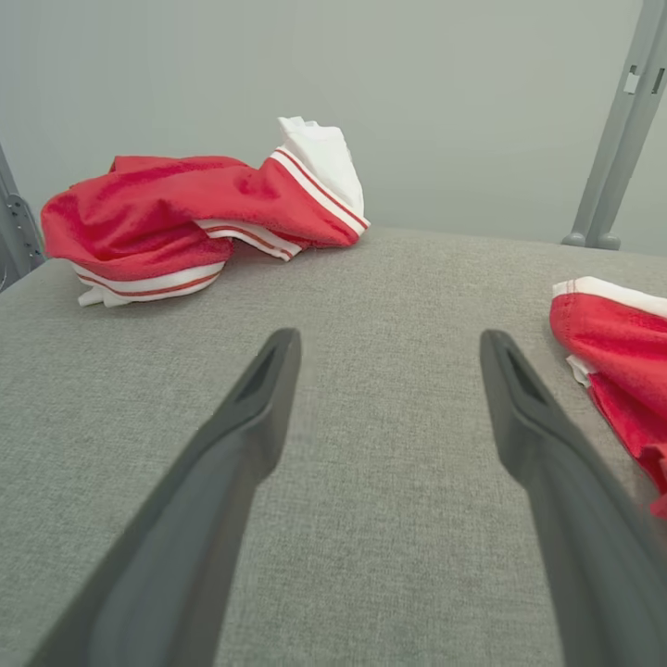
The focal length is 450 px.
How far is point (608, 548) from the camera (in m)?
0.06
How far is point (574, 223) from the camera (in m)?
0.71
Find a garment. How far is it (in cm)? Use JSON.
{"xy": [143, 225], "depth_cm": 27.6}
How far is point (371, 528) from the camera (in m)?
0.18
